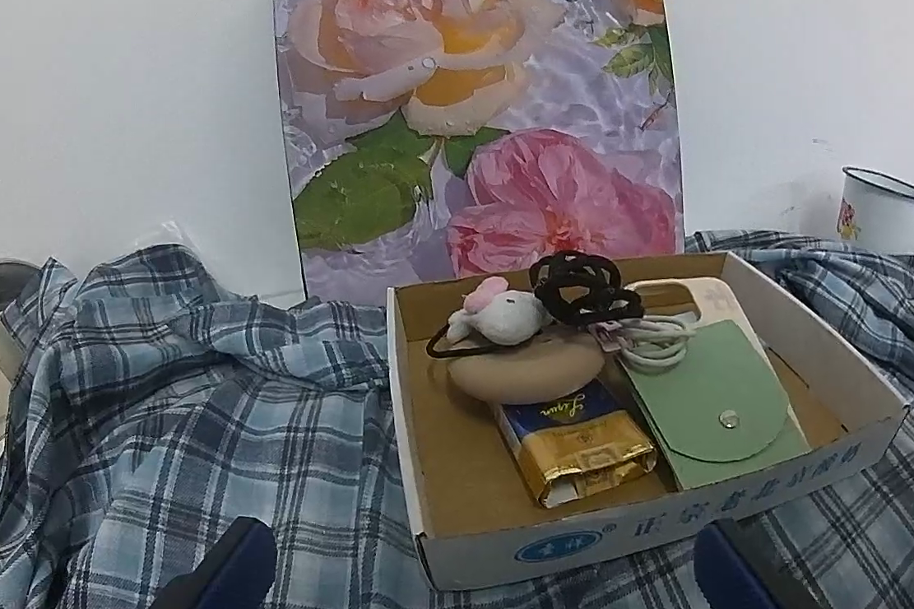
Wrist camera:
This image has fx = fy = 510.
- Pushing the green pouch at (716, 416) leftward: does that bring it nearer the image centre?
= yes
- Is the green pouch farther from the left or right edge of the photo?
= left
